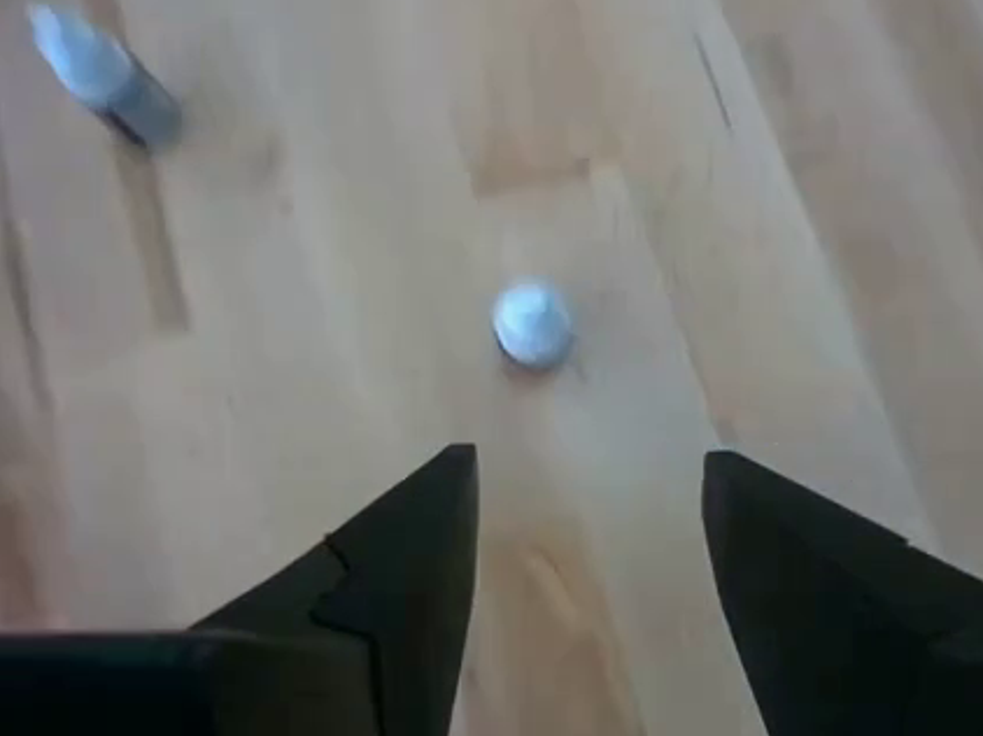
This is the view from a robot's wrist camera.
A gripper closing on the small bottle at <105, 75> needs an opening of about 0.018 meters.
